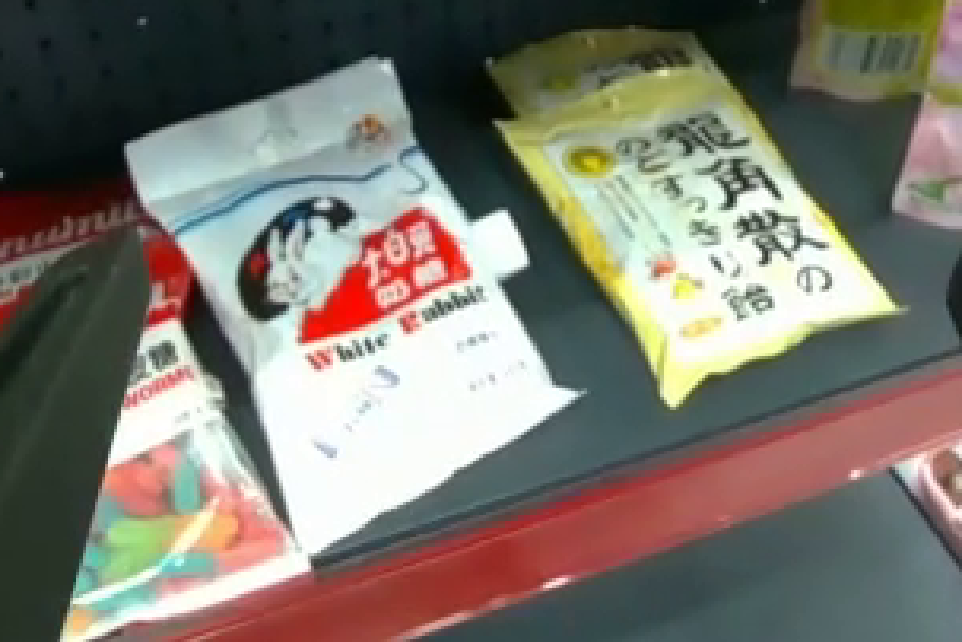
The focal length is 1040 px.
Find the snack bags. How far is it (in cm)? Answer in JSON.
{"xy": [385, 332], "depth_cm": 46.0}
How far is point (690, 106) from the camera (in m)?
0.573
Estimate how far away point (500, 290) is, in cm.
48.3
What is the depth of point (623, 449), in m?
0.457
